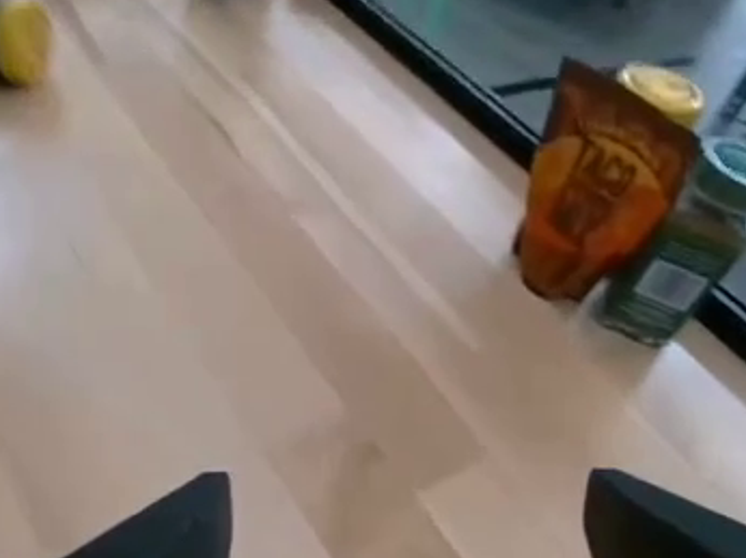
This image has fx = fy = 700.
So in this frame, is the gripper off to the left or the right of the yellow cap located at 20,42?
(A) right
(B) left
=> (A)
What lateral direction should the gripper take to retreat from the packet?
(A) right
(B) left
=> (B)
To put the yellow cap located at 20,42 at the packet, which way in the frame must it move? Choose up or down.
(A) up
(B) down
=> (B)
